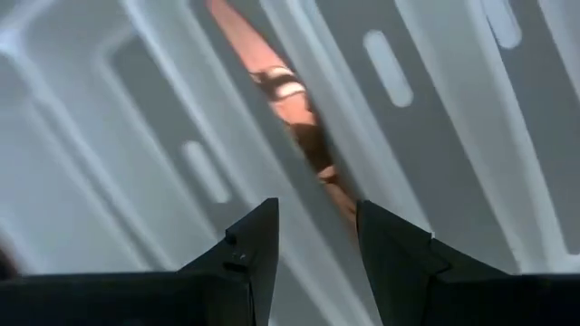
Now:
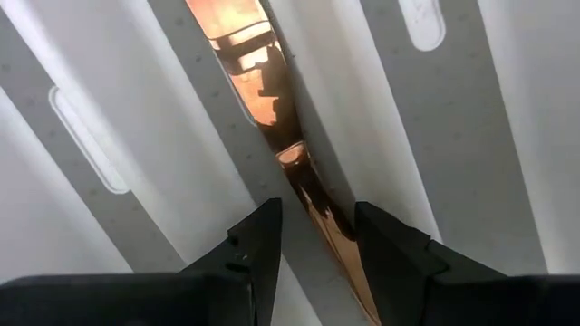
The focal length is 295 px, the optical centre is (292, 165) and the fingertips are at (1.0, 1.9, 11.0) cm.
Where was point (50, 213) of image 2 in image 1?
[182, 217]
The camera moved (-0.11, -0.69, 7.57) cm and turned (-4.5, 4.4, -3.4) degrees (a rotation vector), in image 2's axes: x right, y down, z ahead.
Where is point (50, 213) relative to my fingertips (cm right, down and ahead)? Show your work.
In image 1: (182, 217)
Lens distortion: small
Corrected for the turn = (182, 217) rotated by (4.5, -4.4, 3.4) degrees = (154, 187)
Disparity in x = 154 - 50 = 104 px
Pixels from centre = 154 - 292 = -138 px
Depth = (focal length * move right - pixels from centre * move ahead) / disparity = (295 * (-0.11) - (-138) * 7.57) / 104 = (-32.45 - (-1044.66)) / 104 = 1012.21 / 104 = 9.7 cm
Right of the camera = (x - centre x) * depth / focal length = (50 - 292) * 9.7 / 295 = -8.0 cm
Down from the camera = (y - centre y) * depth / focal length = (213 - 165) * 9.7 / 295 = 1.6 cm
From the fingertips = (right, down, depth) - fingertips = (-8.0, 1.6, 9.7) - (1.0, 1.9, 11.0) = (-9.0, -0.3, -1.3) cm
Is that point where the fingertips would close? no
